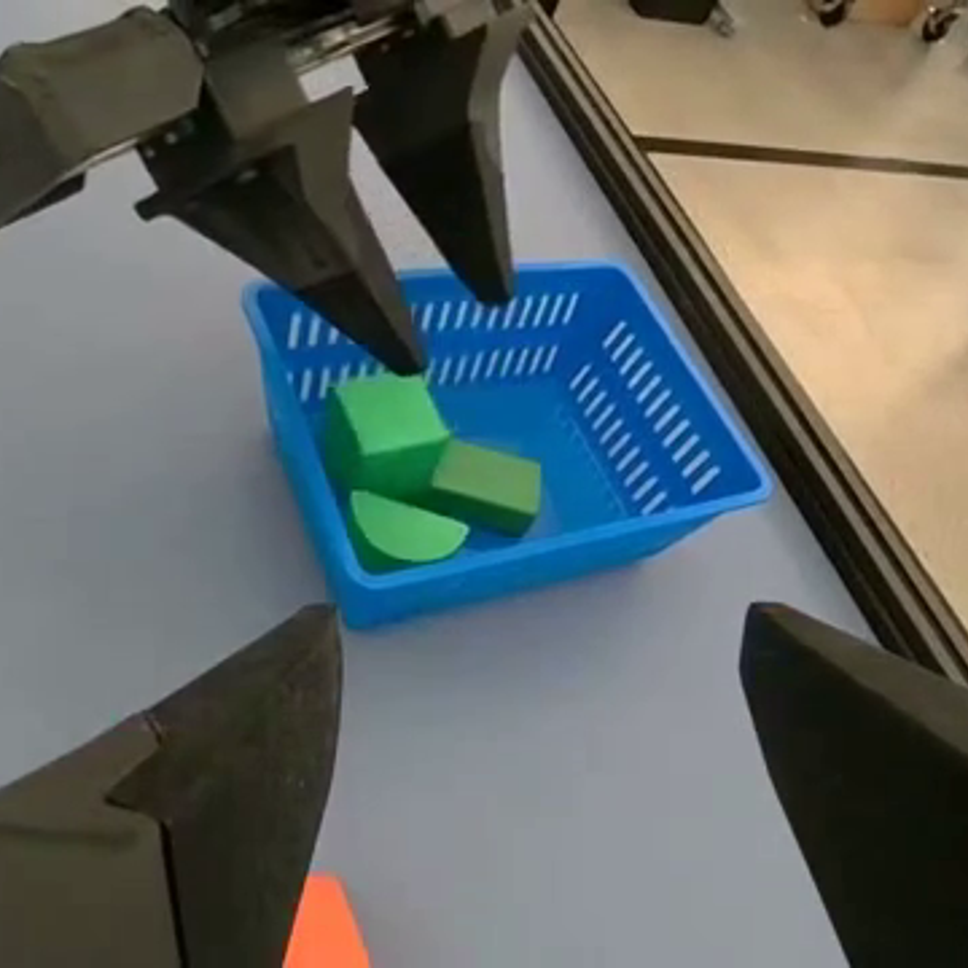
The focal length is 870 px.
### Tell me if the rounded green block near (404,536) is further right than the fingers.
no

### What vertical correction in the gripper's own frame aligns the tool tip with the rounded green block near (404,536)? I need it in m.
down: 0.050

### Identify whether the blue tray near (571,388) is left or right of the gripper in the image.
right

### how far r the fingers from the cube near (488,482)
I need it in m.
0.198

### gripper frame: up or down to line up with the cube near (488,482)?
down

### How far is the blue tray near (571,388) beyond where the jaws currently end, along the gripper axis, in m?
0.249

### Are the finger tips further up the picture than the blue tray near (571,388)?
no

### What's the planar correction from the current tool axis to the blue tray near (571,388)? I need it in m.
right: 0.034, down: 0.031

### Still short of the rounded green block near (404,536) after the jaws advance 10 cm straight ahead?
yes

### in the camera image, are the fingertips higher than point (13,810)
yes

